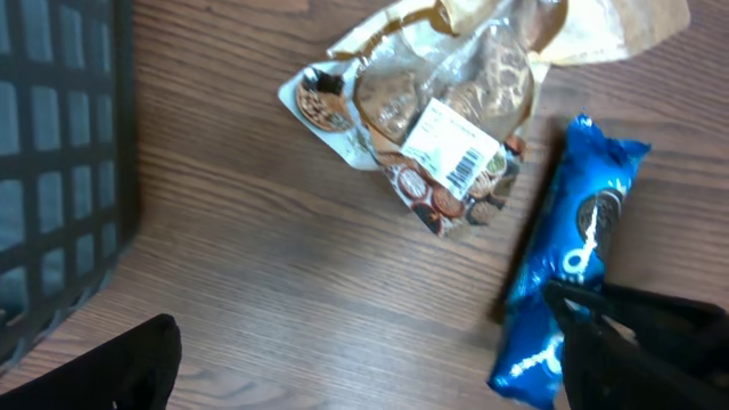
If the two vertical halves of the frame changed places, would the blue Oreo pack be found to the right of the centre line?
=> no
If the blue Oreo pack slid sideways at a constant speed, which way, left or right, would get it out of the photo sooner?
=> right
